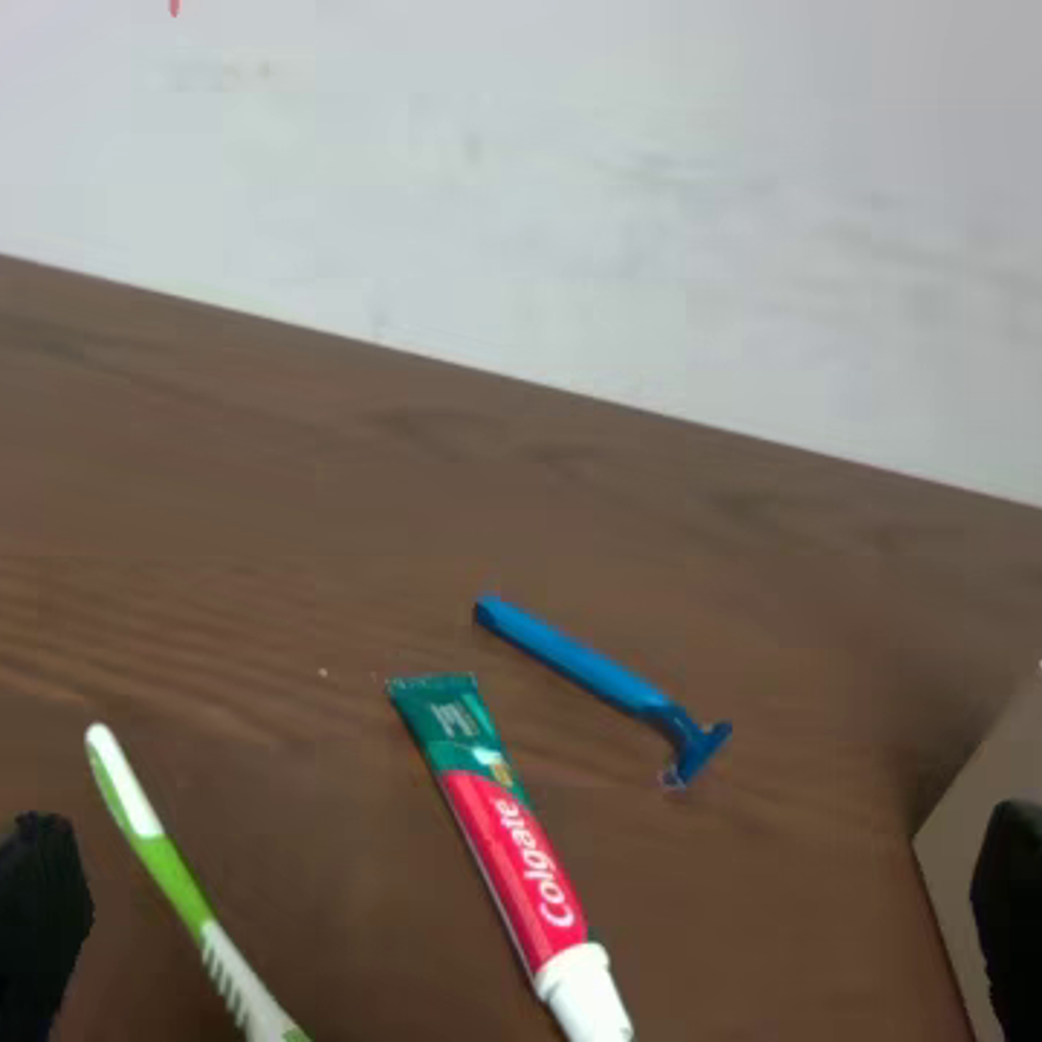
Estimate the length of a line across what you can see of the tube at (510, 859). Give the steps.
Real size ≈ 2.1 cm
Edge pixels: (484, 873), (546, 842)
Size in the image = sqrt((546 - 484)^2 + (873 - 842)^2) = 69 px
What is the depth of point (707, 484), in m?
0.559
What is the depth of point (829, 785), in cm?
36.5
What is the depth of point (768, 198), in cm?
54.9
